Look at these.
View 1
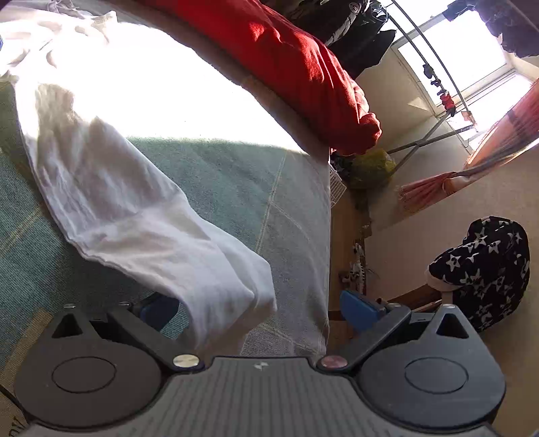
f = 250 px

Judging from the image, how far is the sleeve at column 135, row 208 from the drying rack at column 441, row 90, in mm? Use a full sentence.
As the crow flies, the sleeve at column 135, row 208 to the drying rack at column 441, row 90 is 2379 mm.

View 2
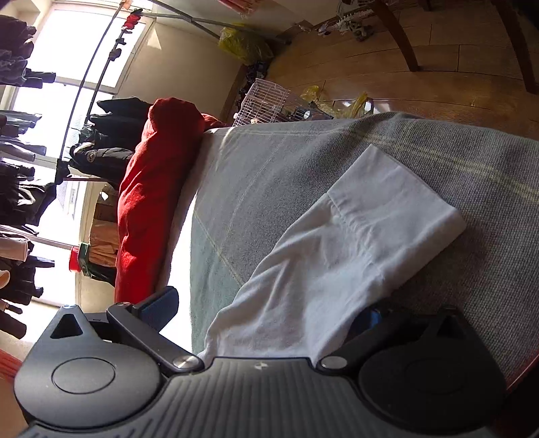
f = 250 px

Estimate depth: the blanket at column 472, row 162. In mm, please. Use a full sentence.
The camera is separated from the blanket at column 472, row 162 by 89 mm.

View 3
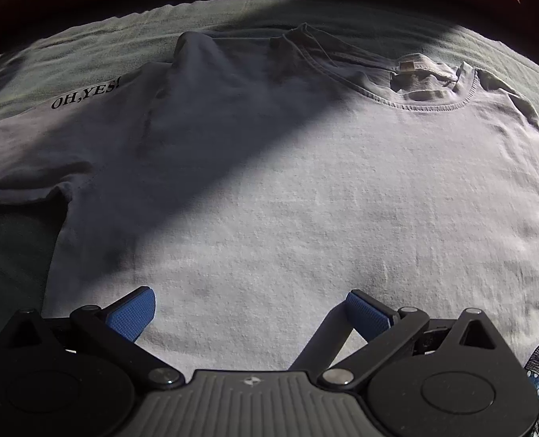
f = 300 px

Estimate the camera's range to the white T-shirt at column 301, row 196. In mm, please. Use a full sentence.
The white T-shirt at column 301, row 196 has a depth from the camera of 175 mm.

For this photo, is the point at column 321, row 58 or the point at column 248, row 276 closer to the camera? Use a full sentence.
Between the point at column 248, row 276 and the point at column 321, row 58, the nearer to the camera turns out to be the point at column 248, row 276.

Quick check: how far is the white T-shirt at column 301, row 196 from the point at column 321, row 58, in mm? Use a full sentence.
The vector from the white T-shirt at column 301, row 196 to the point at column 321, row 58 has a length of 145 mm.

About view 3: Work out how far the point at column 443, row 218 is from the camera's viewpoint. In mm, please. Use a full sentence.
The estimated depth of the point at column 443, row 218 from the camera is 164 mm.

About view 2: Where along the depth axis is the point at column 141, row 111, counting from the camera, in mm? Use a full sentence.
Relative to the camera, the point at column 141, row 111 sits at a depth of 1463 mm.

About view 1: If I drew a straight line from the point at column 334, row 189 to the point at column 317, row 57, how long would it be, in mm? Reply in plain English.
Straight-line distance, the point at column 334, row 189 to the point at column 317, row 57: 594 mm.

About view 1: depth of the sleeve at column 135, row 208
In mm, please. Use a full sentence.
Relative to the camera, the sleeve at column 135, row 208 sits at a depth of 188 mm.

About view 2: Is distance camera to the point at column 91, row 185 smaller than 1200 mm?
no

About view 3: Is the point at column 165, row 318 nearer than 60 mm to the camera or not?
no

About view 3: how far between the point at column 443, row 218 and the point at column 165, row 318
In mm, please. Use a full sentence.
Measured point to point, the point at column 443, row 218 and the point at column 165, row 318 are 176 mm apart.

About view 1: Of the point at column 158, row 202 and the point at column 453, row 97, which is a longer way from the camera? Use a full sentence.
Of the two, the point at column 158, row 202 and the point at column 453, row 97, the farther is the point at column 453, row 97.

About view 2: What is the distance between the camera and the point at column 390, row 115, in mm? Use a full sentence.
The point at column 390, row 115 sits 142 mm from the camera.

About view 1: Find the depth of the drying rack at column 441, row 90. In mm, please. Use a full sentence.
Relative to the camera, the drying rack at column 441, row 90 sits at a depth of 1460 mm.

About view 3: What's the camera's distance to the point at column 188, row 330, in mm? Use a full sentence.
The estimated depth of the point at column 188, row 330 from the camera is 144 mm.

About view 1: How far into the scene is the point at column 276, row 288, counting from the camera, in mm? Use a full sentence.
The camera is separated from the point at column 276, row 288 by 277 mm.

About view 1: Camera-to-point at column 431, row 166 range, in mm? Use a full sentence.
From where the picture was taken, the point at column 431, row 166 is about 1524 mm away.

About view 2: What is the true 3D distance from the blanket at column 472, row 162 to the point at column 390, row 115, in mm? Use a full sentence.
Going straight from the blanket at column 472, row 162 to the point at column 390, row 115 covers 72 mm.

